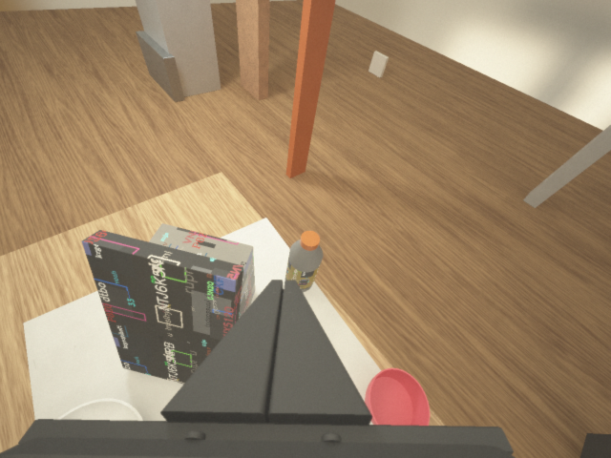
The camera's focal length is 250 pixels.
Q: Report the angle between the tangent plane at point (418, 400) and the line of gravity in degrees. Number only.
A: 10
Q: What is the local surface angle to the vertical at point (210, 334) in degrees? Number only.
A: 21
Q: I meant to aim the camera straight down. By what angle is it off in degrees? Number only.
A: 37
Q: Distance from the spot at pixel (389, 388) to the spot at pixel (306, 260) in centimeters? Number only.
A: 25.3
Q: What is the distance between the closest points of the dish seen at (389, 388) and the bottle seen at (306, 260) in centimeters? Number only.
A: 18.1
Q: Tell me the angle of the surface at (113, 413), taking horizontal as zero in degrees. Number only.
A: 38
